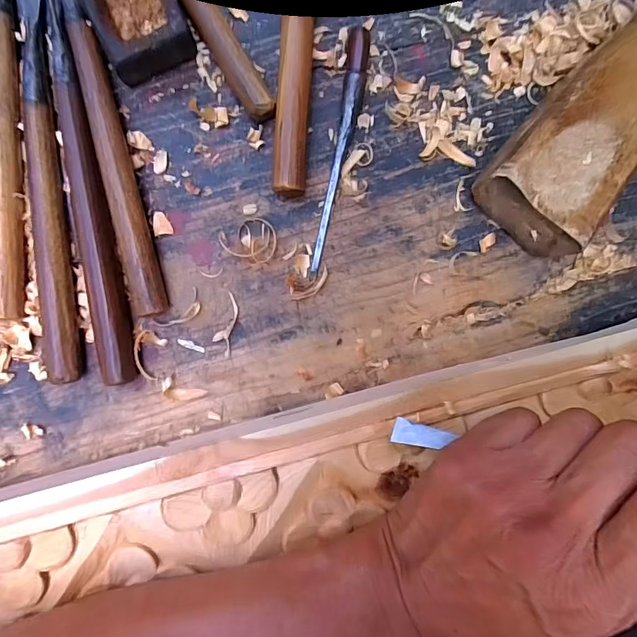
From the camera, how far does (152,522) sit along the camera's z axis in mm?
242

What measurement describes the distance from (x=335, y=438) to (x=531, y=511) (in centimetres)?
10.6

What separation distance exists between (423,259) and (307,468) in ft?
0.469

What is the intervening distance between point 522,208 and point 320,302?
12.5 cm

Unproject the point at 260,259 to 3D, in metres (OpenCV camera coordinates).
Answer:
(-0.034, -0.035, 0.263)

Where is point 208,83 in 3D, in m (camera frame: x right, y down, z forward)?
(-0.064, -0.137, 0.259)

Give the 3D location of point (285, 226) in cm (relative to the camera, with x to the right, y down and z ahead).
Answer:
(-2.0, -5.5, 26.8)

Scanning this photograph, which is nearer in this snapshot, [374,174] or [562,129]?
[562,129]

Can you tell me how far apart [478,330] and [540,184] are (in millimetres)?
93

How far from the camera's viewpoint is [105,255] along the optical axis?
0.793 ft

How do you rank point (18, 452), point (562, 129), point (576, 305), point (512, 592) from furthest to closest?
point (576, 305) > point (18, 452) > point (562, 129) > point (512, 592)

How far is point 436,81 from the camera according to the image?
0.894 feet

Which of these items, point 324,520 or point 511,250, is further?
point 511,250

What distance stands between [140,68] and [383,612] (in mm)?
302

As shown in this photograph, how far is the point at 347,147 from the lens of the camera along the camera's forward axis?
264 mm

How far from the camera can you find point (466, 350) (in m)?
0.282

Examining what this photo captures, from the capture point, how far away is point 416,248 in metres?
0.276

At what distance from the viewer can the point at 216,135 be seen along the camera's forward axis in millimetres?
262

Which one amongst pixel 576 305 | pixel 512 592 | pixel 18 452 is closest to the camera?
pixel 512 592

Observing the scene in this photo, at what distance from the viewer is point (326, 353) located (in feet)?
0.897

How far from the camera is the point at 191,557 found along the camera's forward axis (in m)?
0.245

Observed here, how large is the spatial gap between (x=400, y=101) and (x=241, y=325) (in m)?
0.166
